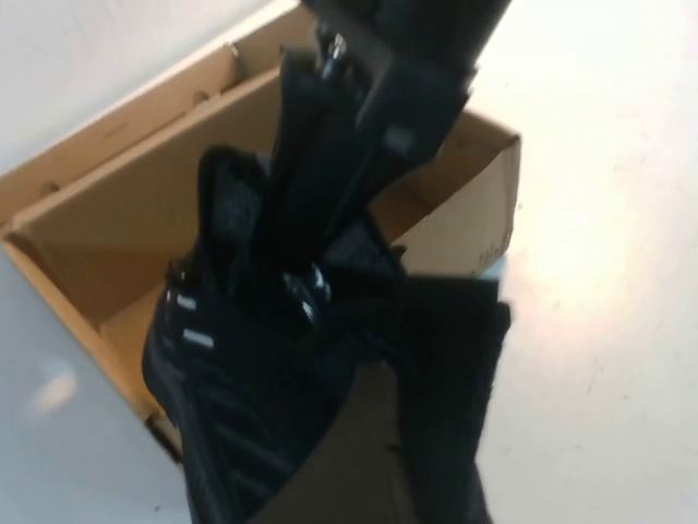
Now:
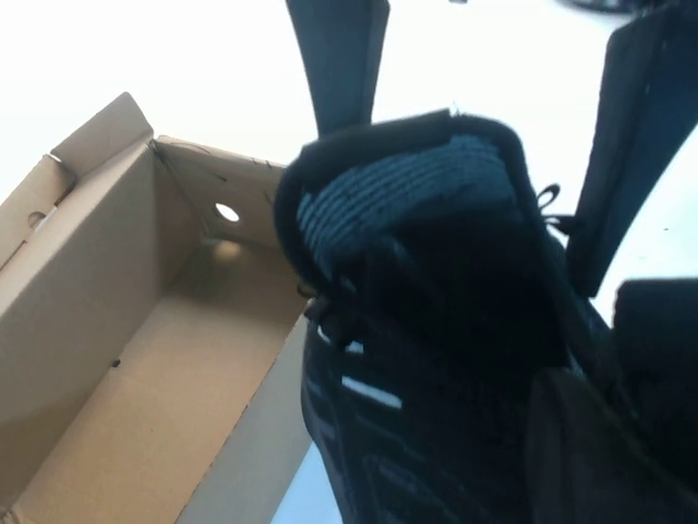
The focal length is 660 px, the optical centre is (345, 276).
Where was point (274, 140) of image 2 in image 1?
hidden
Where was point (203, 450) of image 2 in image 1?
hidden
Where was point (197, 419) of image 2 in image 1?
hidden
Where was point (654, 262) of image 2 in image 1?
out of view
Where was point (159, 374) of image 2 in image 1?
hidden
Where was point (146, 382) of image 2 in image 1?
hidden
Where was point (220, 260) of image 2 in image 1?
hidden
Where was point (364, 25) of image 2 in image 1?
moved
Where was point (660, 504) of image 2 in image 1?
on the gripper
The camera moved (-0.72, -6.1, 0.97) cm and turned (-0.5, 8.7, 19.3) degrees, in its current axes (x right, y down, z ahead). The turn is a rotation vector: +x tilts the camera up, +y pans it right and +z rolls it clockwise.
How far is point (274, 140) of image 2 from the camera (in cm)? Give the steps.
Same point in image 1: hidden, so can't triangulate
Depth ≈ 72.0 cm
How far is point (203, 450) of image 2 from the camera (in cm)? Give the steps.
Same point in image 1: hidden, so can't triangulate
Depth ≈ 52.4 cm
